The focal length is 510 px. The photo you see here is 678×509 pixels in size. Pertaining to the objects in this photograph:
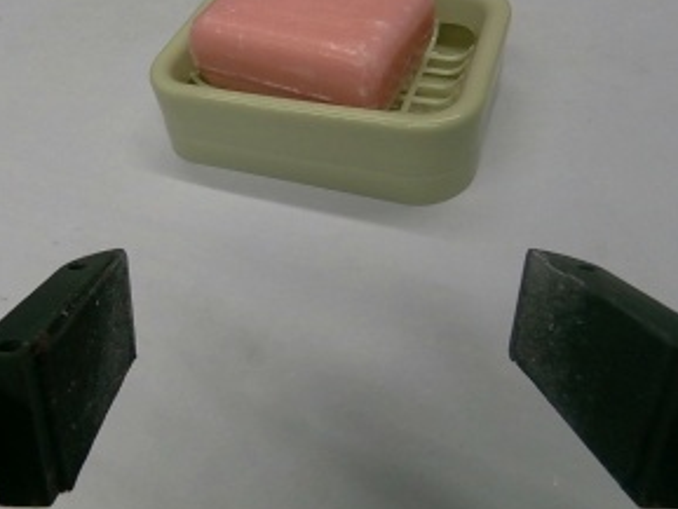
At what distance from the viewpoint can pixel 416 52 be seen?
0.181 metres

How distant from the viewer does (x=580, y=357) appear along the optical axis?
0.086 meters

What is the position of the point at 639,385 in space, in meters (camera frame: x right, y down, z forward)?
(0.041, 0.018, 0.076)

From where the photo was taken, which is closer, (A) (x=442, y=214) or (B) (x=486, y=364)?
(B) (x=486, y=364)

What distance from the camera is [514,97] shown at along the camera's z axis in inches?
8.20

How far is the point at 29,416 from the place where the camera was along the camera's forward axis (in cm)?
6.1

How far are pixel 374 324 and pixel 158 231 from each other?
0.087 meters

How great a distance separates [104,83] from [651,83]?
9.23 inches

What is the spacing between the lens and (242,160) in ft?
0.623

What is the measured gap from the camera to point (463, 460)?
0.132 m

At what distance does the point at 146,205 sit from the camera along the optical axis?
18.9 centimetres

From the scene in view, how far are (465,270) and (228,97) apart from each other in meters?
0.097

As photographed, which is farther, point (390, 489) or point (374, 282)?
point (374, 282)

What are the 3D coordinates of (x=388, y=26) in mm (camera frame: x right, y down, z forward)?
(15, -73, 167)

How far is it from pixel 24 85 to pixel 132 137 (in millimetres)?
85

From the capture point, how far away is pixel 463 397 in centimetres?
14.1

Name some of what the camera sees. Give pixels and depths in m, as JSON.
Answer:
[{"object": "pink soap bar", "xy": [317, 36], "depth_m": 0.167}]

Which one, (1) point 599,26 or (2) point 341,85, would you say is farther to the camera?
(1) point 599,26
